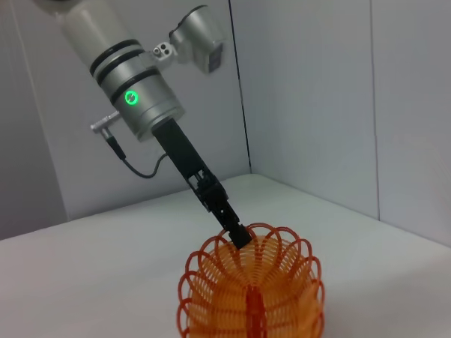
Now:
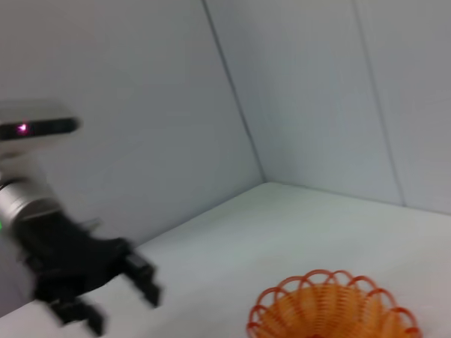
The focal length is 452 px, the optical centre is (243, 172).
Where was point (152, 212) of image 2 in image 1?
[135, 178]
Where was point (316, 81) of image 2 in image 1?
[321, 85]
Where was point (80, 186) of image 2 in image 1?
[71, 137]
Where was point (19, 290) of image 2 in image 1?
out of view
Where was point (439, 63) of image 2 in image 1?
[440, 92]
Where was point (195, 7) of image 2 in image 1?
out of view
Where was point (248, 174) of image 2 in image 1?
[235, 161]
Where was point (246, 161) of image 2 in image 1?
[236, 149]
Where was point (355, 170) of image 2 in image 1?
[339, 177]
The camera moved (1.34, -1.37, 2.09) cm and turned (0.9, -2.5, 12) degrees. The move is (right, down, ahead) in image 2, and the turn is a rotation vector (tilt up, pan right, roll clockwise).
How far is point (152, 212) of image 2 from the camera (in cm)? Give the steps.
Same point in image 1: (135, 178)
Lens distortion: small
With the camera's turn undone = (135, 178) rotated by (-0.9, 2.5, -12) degrees = (160, 205)
Disparity in x = 160 - 152 = 8 px, too small to triangulate
Estimated depth ≈ 91.8 cm
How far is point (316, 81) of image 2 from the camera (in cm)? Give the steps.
Same point in image 1: (321, 85)
Lens distortion: small
With the camera's turn undone = (321, 85) rotated by (-0.9, 2.5, -12) degrees = (322, 75)
Disparity in x = 322 - 316 = 6 px, too small to triangulate
Estimated depth ≈ 71.0 cm
